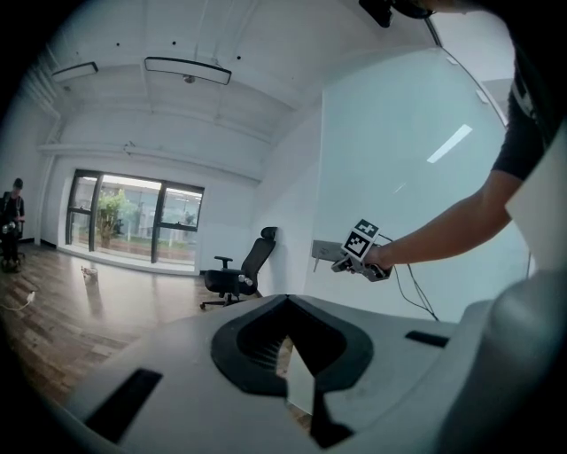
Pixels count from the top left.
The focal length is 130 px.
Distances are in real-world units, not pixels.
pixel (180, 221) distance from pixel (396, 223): 315 centimeters
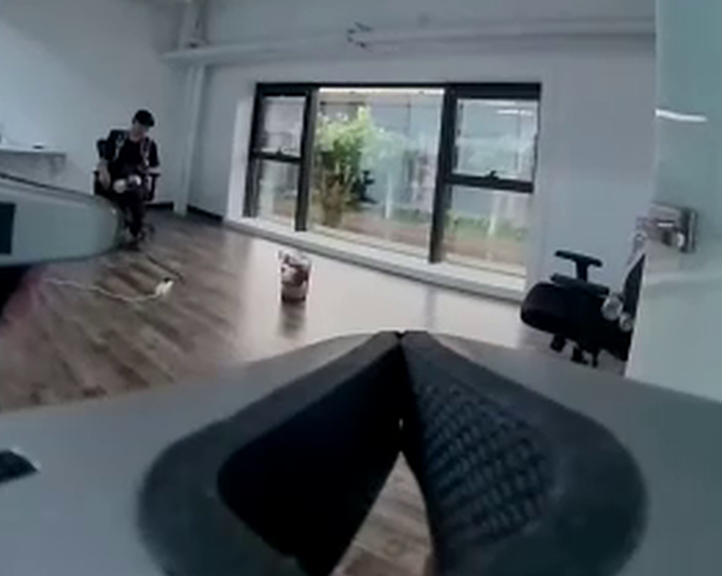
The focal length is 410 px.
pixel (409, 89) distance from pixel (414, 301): 199 centimeters
